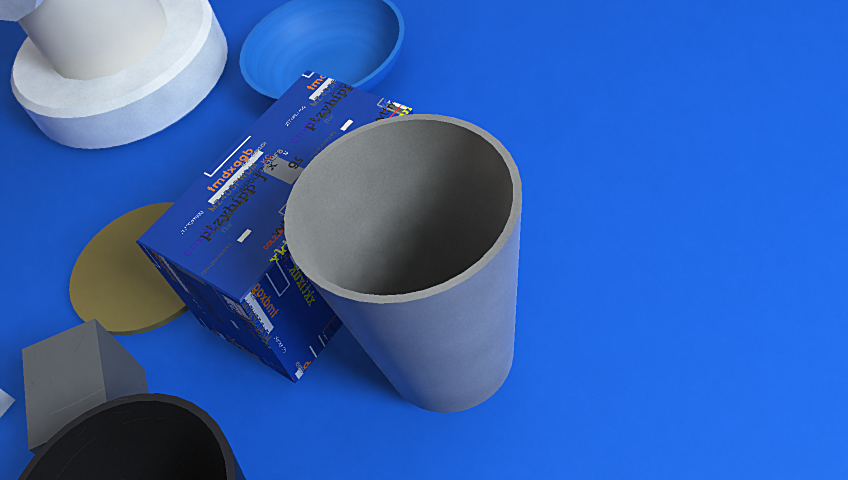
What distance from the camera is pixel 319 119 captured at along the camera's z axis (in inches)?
14.52

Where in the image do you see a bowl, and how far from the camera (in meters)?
[323,44], 0.513 meters

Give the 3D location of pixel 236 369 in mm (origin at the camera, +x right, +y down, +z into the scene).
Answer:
(-91, 63, 382)

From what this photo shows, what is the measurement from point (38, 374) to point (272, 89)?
8.71 inches

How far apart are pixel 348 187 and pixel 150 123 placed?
22.7 centimetres

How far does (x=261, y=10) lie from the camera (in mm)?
556

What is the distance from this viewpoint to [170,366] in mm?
390

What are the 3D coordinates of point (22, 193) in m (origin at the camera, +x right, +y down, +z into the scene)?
(-0.248, -0.029, 0.486)

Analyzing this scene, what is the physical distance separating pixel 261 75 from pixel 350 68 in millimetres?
55

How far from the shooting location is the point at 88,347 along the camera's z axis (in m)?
0.34

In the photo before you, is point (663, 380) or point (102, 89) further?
point (102, 89)

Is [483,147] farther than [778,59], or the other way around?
[778,59]

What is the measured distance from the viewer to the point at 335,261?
0.32m

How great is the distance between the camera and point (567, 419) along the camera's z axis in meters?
0.34

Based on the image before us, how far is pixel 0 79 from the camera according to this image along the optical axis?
0.56 metres

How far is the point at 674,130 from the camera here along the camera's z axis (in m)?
0.42

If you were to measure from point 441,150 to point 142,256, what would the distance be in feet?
0.68

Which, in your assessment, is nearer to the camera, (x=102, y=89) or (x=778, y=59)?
(x=778, y=59)
